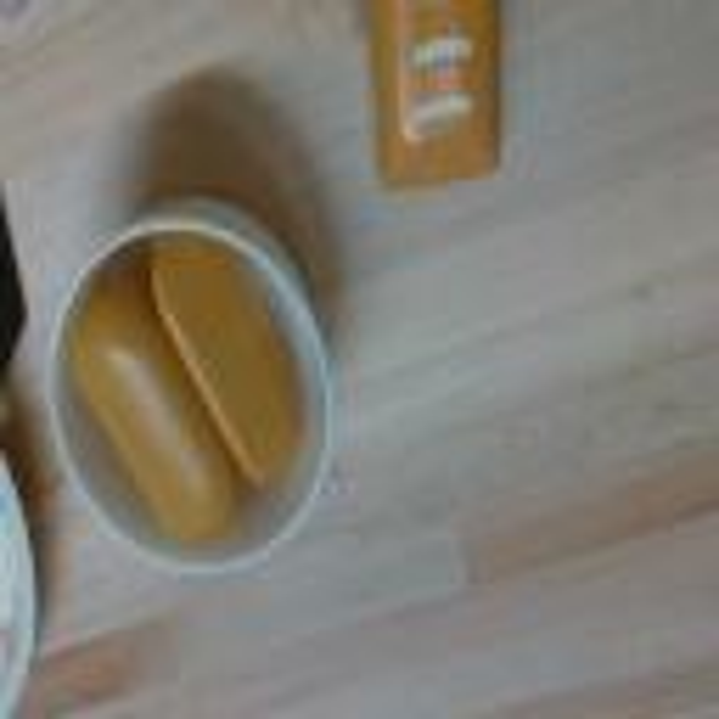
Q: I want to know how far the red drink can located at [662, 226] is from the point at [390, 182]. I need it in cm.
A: There isn't a red drink can in this view.
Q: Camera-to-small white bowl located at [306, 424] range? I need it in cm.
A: 29.6 centimetres
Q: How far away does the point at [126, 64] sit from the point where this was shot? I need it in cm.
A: 26.9 centimetres
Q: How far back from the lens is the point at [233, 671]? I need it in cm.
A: 39.5 centimetres
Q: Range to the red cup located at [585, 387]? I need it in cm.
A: I don't see the red cup anywhere in the frame.
